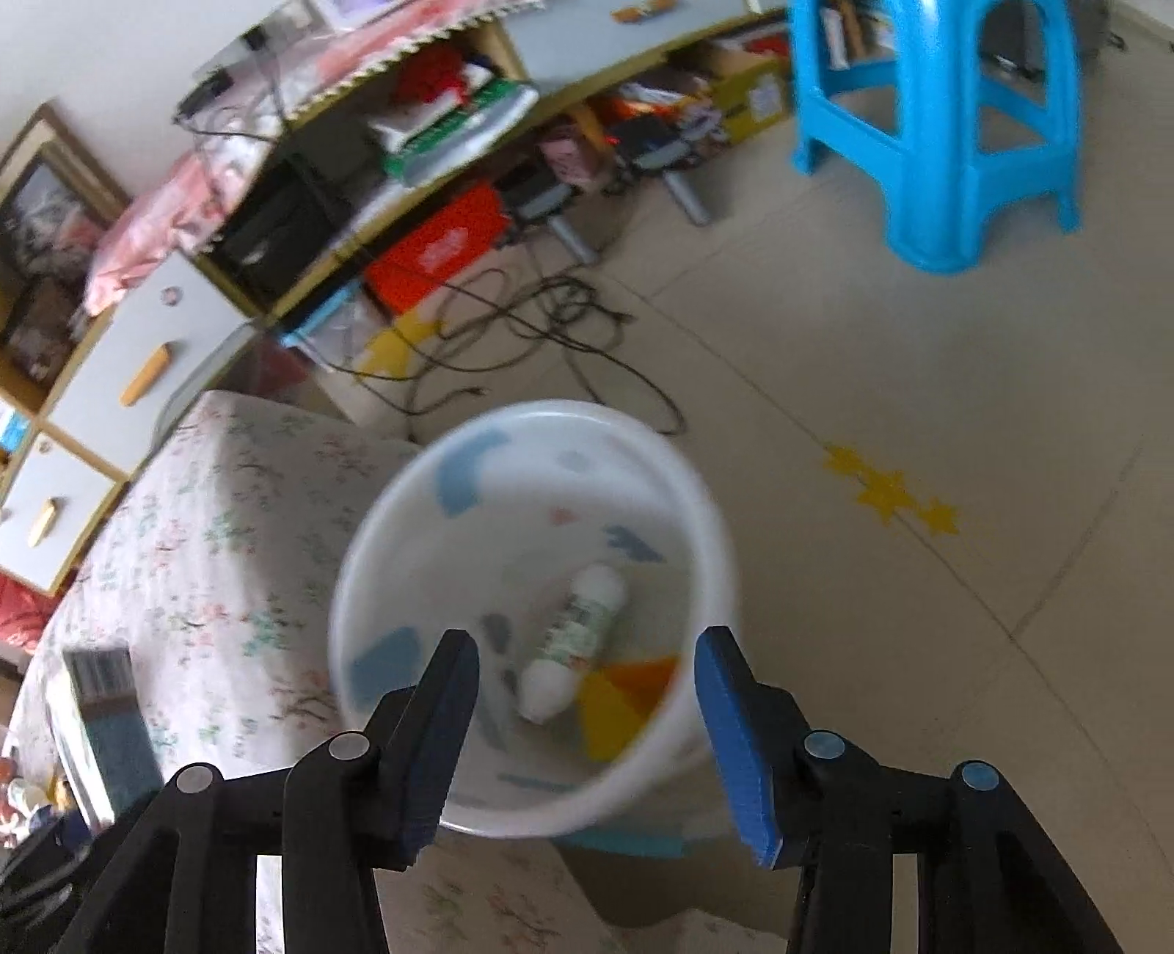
* **depth to the blue plastic stool:** 37.0 cm
* **depth to the white bottle at column 572, row 643:** 28.0 cm
* **the blue plastic stool at column 943, row 187 to the white bottle at column 572, row 643 dist:** 59.3 cm
* **the white bottle at column 572, row 643 estimated length:** 10.6 cm
